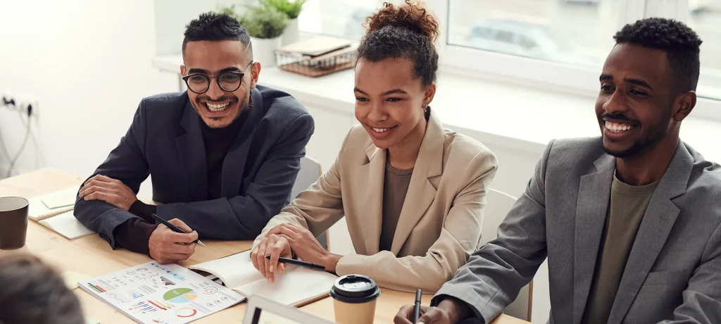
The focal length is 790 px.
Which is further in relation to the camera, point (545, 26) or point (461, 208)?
point (545, 26)

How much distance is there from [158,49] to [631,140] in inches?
102

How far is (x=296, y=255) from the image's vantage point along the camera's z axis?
1.92 metres

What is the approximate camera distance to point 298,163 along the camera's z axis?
233 cm

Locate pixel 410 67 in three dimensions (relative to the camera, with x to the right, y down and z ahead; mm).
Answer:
(121, -229, 1920)

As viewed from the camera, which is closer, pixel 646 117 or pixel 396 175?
pixel 646 117

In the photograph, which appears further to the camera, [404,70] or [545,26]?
[545,26]

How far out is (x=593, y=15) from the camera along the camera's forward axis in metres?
3.04

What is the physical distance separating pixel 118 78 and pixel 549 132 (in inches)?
87.1

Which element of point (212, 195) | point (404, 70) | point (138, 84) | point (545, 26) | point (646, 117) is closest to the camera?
point (646, 117)

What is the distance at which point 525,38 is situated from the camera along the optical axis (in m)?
3.23

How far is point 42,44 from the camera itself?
13.8 feet

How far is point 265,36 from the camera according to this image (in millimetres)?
3598

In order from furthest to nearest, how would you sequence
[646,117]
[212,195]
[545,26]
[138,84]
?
[138,84] → [545,26] → [212,195] → [646,117]

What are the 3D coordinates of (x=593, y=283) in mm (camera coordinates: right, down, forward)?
(512, 267, 1739)

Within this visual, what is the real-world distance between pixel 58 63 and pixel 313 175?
2.29 metres

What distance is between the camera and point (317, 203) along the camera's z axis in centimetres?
213

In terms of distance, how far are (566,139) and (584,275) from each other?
32cm

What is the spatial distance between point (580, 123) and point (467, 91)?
591mm

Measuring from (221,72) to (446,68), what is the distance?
151 centimetres

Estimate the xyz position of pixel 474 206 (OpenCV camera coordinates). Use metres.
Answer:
(0.27, 0.11, 1.89)

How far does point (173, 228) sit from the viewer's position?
77.5 inches

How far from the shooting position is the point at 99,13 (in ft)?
12.6
